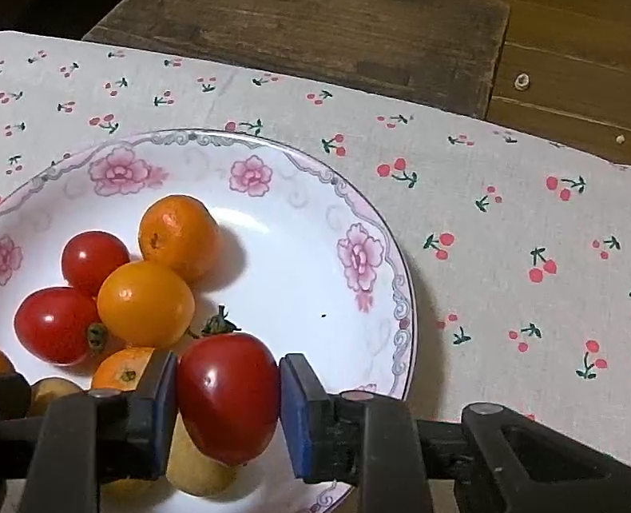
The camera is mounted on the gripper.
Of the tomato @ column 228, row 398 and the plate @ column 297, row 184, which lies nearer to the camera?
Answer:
It looks like the tomato is nearer.
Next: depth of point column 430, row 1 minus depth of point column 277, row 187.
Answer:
Around 143 mm, I think.
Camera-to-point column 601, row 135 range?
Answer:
Roughly 689 mm.
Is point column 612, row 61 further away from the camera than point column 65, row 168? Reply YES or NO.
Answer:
YES
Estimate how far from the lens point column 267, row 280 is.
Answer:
Around 244 mm.
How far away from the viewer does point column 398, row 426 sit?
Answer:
I'd say 91 mm.
